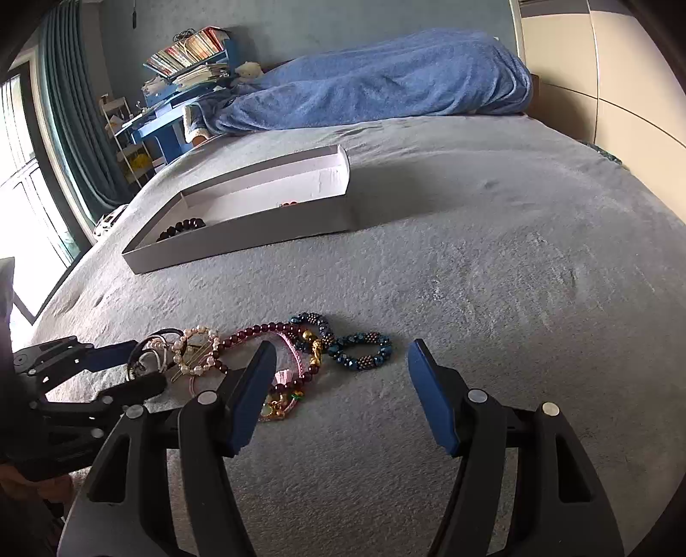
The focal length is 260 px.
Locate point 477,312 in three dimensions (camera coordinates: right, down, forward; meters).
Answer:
(0.089, 0.020, 0.154)

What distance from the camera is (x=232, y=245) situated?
0.251 m

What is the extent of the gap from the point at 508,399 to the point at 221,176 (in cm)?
46.1

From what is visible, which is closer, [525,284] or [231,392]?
[231,392]

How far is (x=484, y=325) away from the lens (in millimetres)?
146

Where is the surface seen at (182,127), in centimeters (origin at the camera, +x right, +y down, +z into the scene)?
(-125.1, -121.6, 155.4)

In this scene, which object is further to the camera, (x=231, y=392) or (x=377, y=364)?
(x=377, y=364)

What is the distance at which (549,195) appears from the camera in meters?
0.244

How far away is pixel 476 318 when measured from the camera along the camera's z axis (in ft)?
0.493

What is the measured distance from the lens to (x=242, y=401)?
74 mm

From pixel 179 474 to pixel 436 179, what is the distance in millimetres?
387

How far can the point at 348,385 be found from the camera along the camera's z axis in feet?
0.447

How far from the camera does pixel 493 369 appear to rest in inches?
4.84

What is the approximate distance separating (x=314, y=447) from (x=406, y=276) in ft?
0.433

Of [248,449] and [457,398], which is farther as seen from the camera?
[248,449]

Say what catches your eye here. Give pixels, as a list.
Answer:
- blue beaded bracelets [360, 349]
- dark red bead bracelet [256, 331]

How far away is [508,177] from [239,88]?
1.306 meters

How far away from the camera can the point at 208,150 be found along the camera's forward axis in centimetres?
76.7
